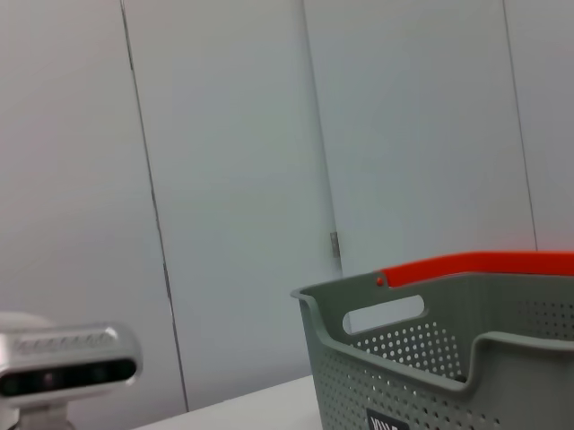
The estimated depth of the surface at (197, 36) from the camera is 0.924 m.
Between the surface at (494, 280) and the surface at (552, 200), the distance is 0.112 m.
A string stretched from the surface at (137, 188) to the surface at (91, 191) would measure 0.071 m.
distance from the surface at (197, 36) to the surface at (261, 247) is roughly 0.375 m
From where the picture was taken, the surface at (552, 200) is about 0.575 m away.
The depth of the surface at (91, 191) is 0.867 m.
Between the surface at (137, 188) and the surface at (494, 280), the object deeper in the scene is the surface at (137, 188).
